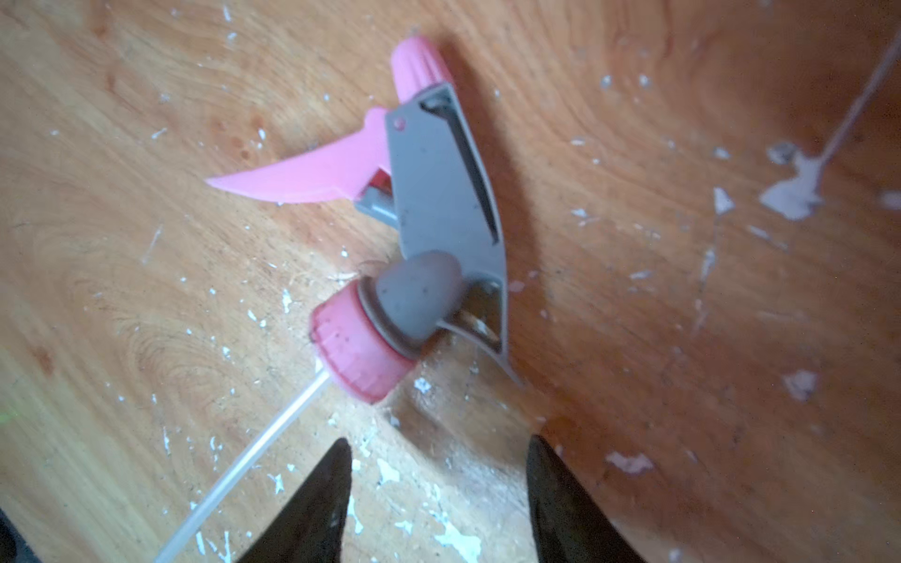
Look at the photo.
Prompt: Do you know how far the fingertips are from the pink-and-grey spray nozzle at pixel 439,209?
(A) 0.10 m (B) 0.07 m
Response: B

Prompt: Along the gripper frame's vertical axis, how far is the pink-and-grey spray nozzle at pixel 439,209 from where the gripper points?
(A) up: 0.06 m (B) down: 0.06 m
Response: A

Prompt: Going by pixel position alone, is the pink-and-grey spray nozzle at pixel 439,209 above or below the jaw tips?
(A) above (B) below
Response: A

